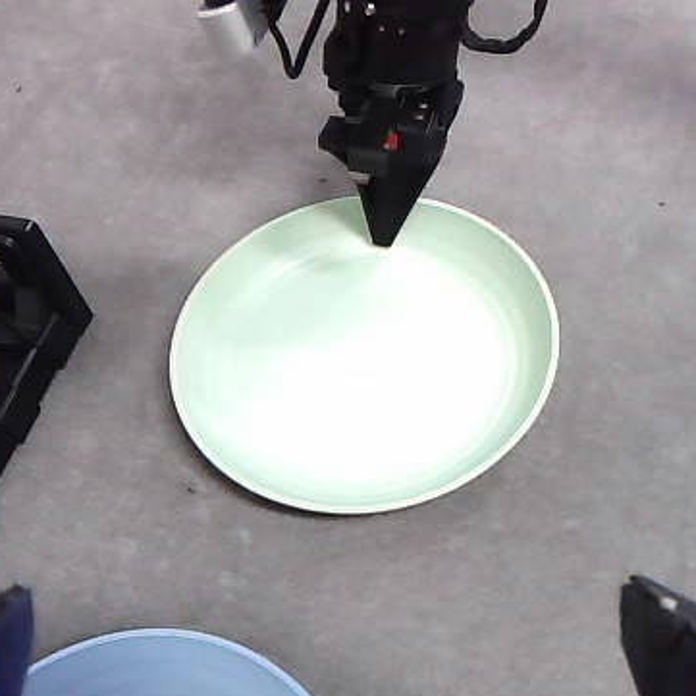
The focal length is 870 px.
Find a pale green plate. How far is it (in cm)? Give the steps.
Pixel: (349, 374)
Edges: (170, 355), (556, 355)
Apparent span = 556 - 170 = 386 px
True span ≈ 19.8 cm
Distance from the camera = focal length · true span / apparent span = 870 · 19.8 / 386 = 44.6 cm
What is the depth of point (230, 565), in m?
0.420
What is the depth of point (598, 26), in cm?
57.5
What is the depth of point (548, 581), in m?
0.393
